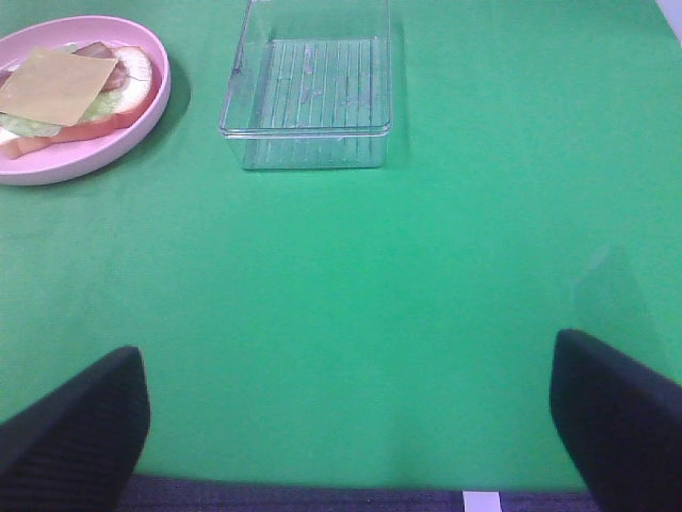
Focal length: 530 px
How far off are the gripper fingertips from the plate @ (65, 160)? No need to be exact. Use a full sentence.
Right now, the plate @ (65, 160) is 42 cm from the gripper tips.

